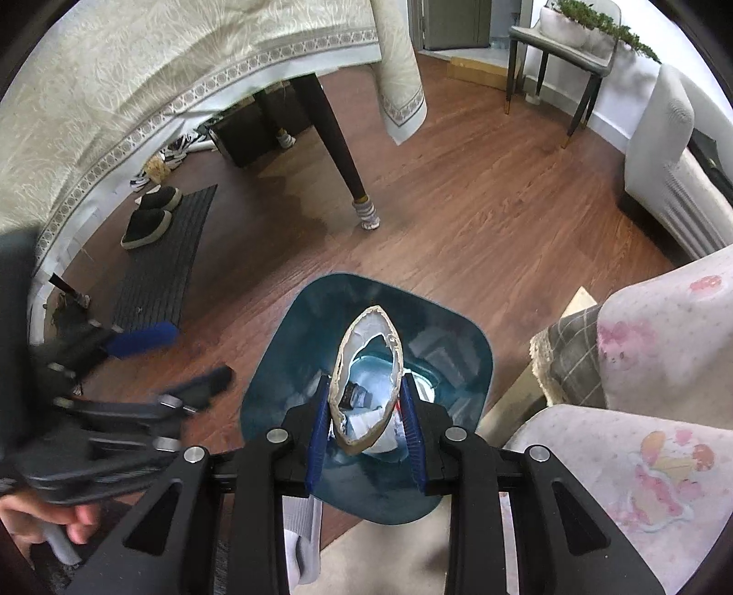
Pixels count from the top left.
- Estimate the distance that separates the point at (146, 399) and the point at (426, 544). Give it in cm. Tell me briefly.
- Roughly 75.2 cm in a straight line.
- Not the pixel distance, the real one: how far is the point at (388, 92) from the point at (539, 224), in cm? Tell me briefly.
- It comes to 56.0 cm.
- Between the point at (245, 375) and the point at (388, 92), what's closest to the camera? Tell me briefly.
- Closer: the point at (388, 92)
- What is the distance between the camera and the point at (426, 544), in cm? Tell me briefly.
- About 38.5 cm.
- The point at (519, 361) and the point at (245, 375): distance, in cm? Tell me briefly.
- They're about 58.1 cm apart.
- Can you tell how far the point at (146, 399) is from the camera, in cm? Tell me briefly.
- It's 55.6 cm away.
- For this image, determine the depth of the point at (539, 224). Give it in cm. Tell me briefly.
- I'd say 64.3 cm.
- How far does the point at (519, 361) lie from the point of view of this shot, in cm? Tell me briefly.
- Estimated at 51.3 cm.
